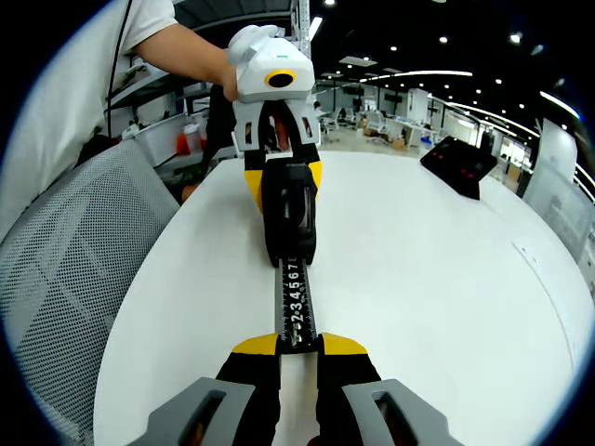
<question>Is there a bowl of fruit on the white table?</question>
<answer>No, there isn't.</answer>
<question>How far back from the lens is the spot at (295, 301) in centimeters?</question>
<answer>13.6</answer>
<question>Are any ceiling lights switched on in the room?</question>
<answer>Yes, several are on.</answer>
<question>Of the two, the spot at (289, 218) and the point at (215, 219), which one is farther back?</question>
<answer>point at (215, 219)</answer>
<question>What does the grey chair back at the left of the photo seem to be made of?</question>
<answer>It seems to be made of mesh fabric.</answer>
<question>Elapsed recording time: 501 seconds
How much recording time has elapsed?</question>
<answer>The elapsed recording time is 501 seconds.</answer>
